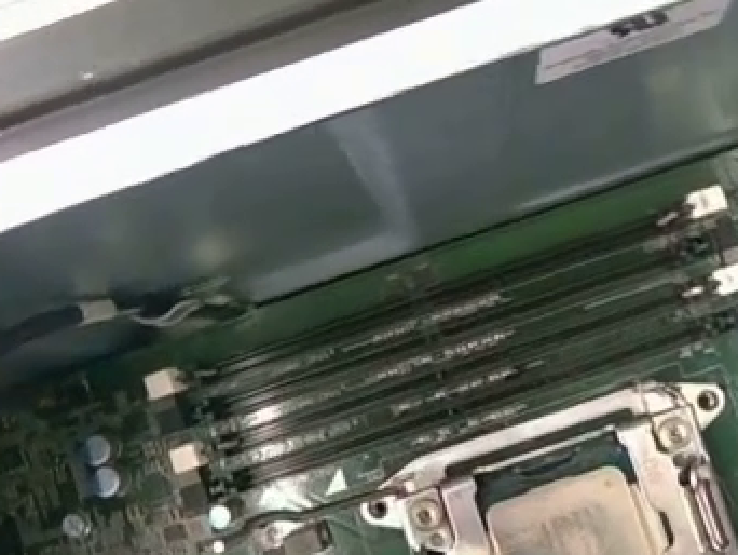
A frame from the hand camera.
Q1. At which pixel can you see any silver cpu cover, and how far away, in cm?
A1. 711,519, 21.3cm

